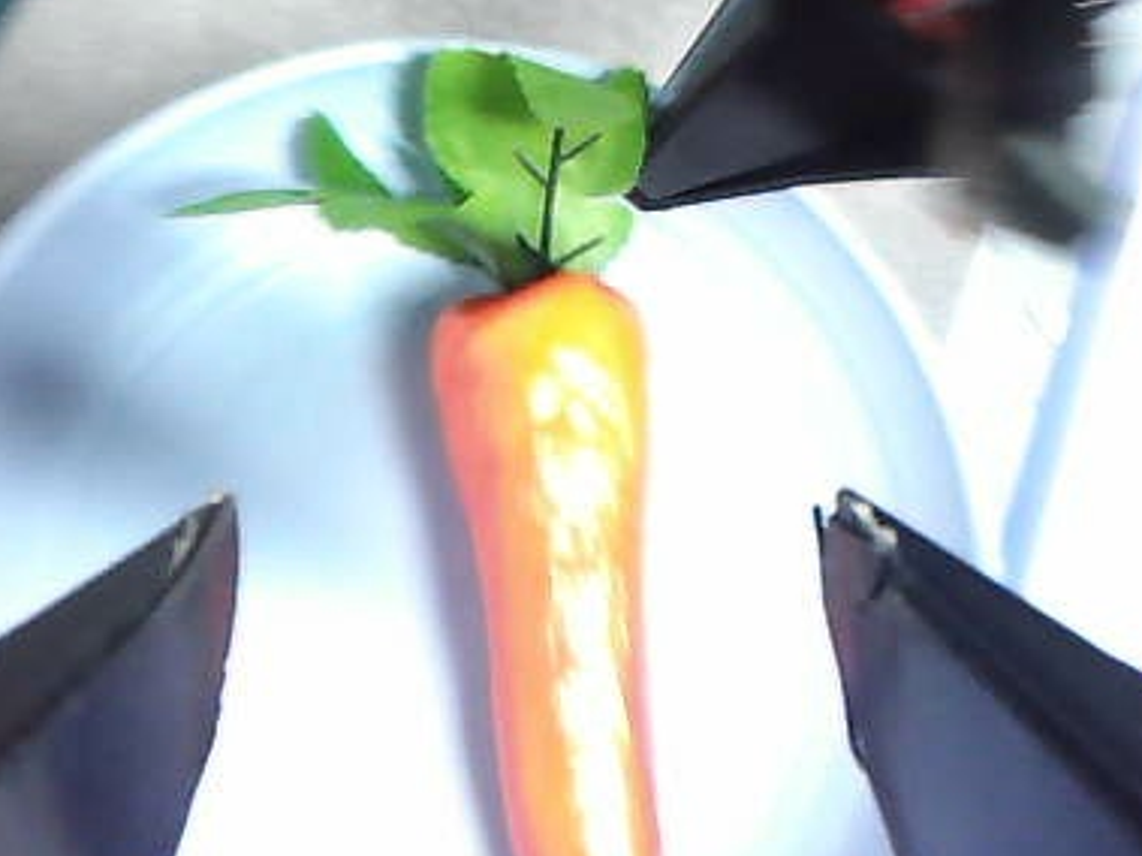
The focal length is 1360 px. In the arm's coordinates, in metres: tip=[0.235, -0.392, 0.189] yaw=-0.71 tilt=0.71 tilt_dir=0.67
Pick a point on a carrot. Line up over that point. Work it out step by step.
Carrot: at (558, 655)
Where the gripper would land: (412, 656)
Gap right in the picture ≈ 0.026 m
Gap up in the picture ≈ -0.003 m
Picture right, in the arm's axes = (cos(yaw), sin(yaw)) = (cos(-0.71), sin(-0.71)) = (0.758, -0.652)
Picture up, in the arm's axes = (-sin(yaw), cos(yaw)) = (0.652, 0.758)
Move = gap right × picture right + gap up × picture up = 0.026 × (0.758, -0.652) + (-0.003) × (0.652, 0.758) = (0.018, -0.019) m
Target = tip + move = (0.235, -0.392) + (0.018, -0.019) = (0.253, -0.411) m
Distance to move = √(0.018² + (-0.019)²) = 0.026 m
Lined up already (within 0.02 m)? 0.026 ≥ 0.02, so no
